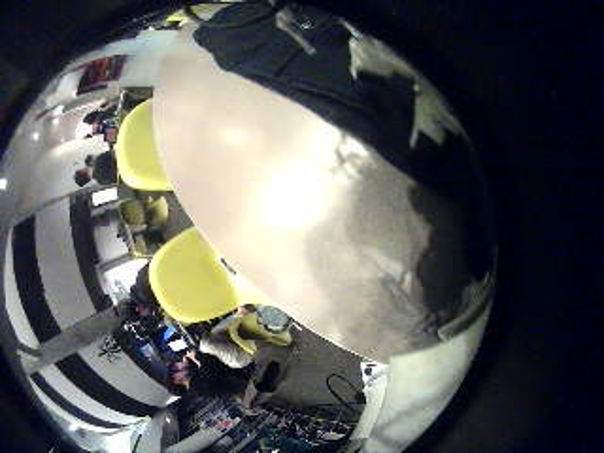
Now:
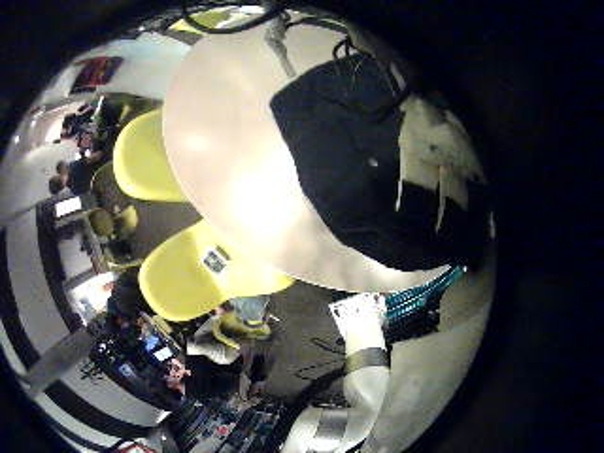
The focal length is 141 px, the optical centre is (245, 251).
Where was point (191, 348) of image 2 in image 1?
[204, 345]
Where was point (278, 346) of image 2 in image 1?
[297, 355]
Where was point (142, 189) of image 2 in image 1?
[140, 179]
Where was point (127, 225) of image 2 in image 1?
[158, 216]
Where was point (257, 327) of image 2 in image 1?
[277, 333]
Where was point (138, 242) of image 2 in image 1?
[169, 233]
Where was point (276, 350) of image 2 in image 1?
[294, 359]
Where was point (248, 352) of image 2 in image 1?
[263, 357]
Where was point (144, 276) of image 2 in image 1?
[153, 271]
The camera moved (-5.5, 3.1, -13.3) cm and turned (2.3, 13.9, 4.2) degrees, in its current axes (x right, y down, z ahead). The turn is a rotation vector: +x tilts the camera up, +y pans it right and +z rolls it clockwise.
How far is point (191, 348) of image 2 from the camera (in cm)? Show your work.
Same point in image 1: (204, 345)
Lens distortion: too large to triangulate
Depth: about 96.7 cm
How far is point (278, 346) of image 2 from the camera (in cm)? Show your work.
Same point in image 1: (297, 355)
Lens distortion: too large to triangulate
Depth: about 155.2 cm
